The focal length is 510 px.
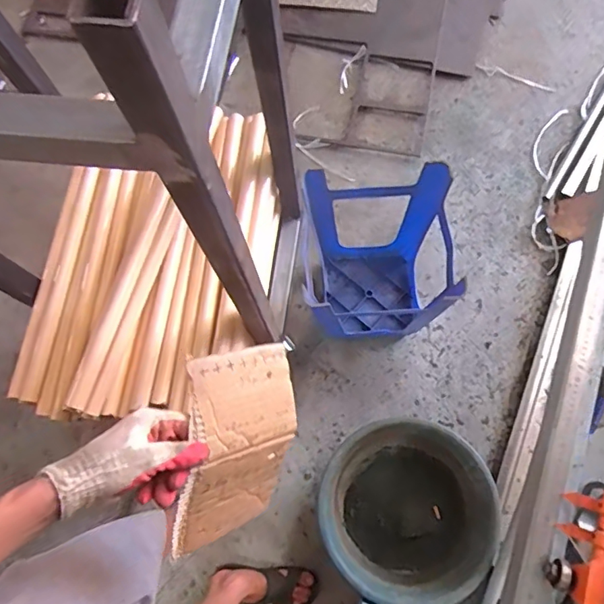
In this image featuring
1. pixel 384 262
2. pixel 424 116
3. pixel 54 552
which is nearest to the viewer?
pixel 54 552

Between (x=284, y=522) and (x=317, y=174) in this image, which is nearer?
(x=317, y=174)

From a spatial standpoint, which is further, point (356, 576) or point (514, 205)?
point (514, 205)

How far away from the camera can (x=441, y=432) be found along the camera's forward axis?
120.5cm

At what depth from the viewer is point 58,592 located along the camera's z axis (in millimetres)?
588

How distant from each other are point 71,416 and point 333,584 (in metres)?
0.796

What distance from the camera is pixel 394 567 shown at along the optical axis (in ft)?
3.975

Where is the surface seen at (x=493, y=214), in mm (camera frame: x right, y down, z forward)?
(575, -262, 1503)

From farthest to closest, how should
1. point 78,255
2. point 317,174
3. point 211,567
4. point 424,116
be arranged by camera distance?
1. point 424,116
2. point 211,567
3. point 317,174
4. point 78,255

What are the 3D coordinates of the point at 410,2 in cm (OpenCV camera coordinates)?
(37.2, -102.4, 170.0)

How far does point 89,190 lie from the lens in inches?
36.02

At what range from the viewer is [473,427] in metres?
1.316

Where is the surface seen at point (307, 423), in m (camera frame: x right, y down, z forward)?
(0.014, 0.321, 1.344)

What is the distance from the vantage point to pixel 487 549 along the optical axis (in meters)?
1.124

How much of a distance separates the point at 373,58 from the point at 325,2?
300mm

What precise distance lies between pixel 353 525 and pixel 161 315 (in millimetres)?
732

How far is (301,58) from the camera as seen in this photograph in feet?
5.558

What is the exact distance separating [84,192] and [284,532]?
36.47 inches

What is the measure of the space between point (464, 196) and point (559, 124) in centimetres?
40.3

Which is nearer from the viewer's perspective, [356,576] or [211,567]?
[356,576]

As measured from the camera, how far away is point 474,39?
167.6 cm

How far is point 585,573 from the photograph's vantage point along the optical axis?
63.6 cm

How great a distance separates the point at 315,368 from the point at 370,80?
3.212ft
